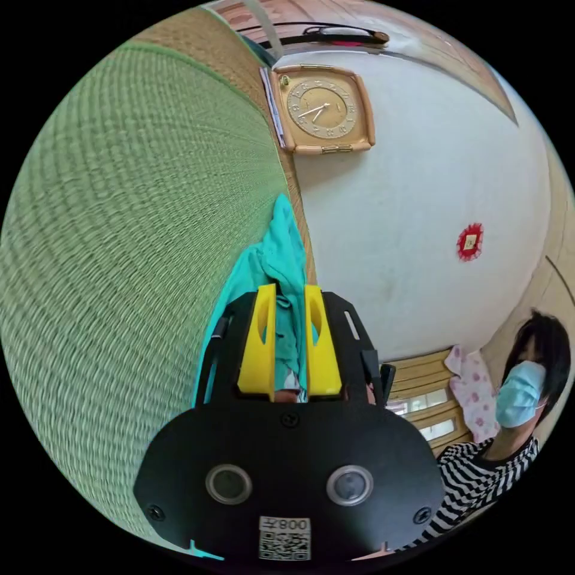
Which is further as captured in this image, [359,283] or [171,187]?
[359,283]

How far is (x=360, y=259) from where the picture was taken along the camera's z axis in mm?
951

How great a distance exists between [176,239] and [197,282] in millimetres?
39

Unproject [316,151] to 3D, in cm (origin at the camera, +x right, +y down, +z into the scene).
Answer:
(9.7, -52.0, 48.5)

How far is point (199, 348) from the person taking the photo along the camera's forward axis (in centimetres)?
12.1

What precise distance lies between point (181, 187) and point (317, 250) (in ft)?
2.96

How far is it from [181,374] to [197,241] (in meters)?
0.11

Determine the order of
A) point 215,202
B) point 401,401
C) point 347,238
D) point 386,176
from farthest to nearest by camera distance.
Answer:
point 401,401
point 347,238
point 386,176
point 215,202

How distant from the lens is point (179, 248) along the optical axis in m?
0.11

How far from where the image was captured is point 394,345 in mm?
1617

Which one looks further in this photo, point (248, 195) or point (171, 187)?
point (248, 195)

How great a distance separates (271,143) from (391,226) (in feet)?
2.42

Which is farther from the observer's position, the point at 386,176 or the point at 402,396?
the point at 402,396

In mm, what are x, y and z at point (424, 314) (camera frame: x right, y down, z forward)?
(1208, 193, 1210)

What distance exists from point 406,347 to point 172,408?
7.237 ft

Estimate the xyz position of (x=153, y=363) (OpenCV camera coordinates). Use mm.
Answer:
(-85, 44, 78)

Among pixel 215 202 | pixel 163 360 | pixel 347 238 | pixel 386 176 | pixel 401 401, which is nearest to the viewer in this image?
pixel 163 360

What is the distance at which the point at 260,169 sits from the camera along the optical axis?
274mm

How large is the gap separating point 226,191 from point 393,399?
227.2 centimetres

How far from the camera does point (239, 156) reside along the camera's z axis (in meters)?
0.20

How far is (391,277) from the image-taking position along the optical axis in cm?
100.8

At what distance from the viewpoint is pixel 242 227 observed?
0.21 metres

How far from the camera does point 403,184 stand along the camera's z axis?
0.61m
